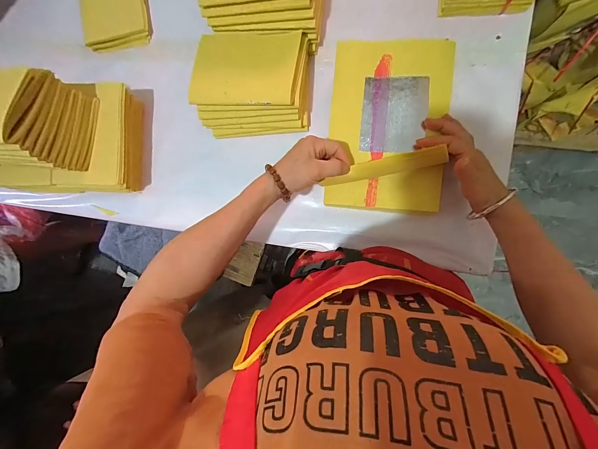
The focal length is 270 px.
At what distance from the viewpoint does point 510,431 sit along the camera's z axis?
0.406 feet

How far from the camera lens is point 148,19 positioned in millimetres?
494

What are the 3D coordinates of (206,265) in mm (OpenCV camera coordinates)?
(-102, 45, 300)

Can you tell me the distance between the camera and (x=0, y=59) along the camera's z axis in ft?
1.806

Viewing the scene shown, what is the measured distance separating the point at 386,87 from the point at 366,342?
35.3 centimetres

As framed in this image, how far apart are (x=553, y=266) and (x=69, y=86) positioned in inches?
25.87

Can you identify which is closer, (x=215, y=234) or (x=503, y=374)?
(x=503, y=374)

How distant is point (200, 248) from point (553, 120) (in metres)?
1.348

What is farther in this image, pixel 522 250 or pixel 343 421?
pixel 522 250

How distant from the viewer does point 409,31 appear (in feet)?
1.426

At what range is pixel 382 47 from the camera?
0.380 m

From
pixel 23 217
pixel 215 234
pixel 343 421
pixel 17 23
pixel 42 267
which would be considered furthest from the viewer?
pixel 42 267

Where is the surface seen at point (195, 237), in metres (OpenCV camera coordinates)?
(-0.115, 0.015, 0.303)

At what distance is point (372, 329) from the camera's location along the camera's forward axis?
6.28 inches

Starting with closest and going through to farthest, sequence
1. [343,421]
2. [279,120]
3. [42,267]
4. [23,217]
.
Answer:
[343,421] < [279,120] < [23,217] < [42,267]

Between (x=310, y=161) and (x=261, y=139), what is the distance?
0.685ft

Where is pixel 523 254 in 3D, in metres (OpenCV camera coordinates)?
(0.256, 0.034, 0.310)

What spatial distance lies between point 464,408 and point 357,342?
5.6cm

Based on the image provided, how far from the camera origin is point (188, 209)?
19.72 inches

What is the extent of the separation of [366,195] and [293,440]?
314mm

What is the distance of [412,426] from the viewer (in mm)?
126

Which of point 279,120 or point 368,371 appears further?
point 279,120

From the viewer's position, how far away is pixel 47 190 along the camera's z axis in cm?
52.8
